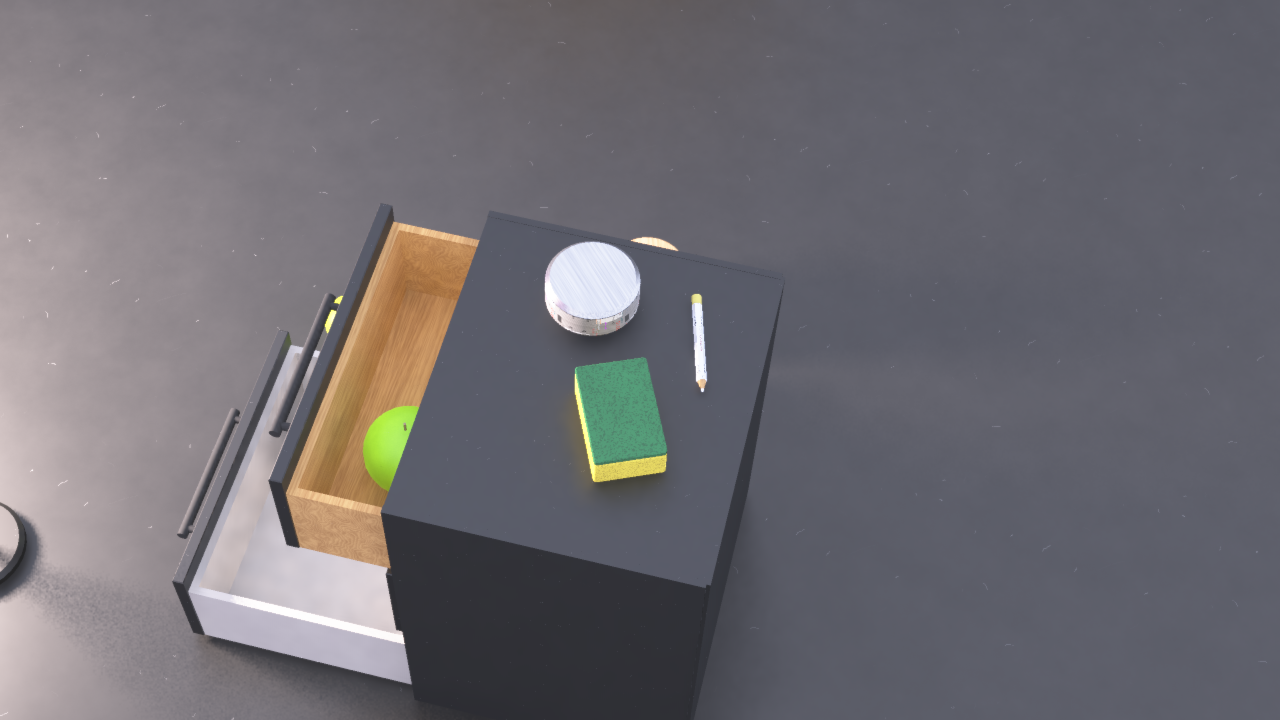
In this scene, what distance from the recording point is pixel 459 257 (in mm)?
1740

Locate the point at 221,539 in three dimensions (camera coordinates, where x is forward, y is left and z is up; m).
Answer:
(1.852, 0.425, -0.182)

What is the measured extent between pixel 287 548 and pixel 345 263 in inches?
15.11

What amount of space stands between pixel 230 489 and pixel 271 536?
103mm

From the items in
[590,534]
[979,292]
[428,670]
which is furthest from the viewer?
[979,292]

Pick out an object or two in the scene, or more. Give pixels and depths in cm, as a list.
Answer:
- sponge [620, 419]: 154.2 cm
- pencil [699, 341]: 162.0 cm

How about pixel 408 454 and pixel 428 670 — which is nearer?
pixel 408 454

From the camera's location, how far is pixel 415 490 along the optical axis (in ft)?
5.050

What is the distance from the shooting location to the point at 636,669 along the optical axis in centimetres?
167.1

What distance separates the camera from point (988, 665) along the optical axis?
1.913m

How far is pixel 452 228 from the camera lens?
219.7 centimetres

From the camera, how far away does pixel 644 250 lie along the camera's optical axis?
5.521ft

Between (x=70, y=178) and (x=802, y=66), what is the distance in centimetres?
92.7

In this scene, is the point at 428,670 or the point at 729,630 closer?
the point at 428,670

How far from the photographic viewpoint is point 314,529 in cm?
161.6

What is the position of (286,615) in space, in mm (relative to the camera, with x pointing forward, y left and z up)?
(1799, 349, -252)

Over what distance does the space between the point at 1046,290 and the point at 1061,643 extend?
458 mm

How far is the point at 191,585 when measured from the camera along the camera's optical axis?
71.36 inches
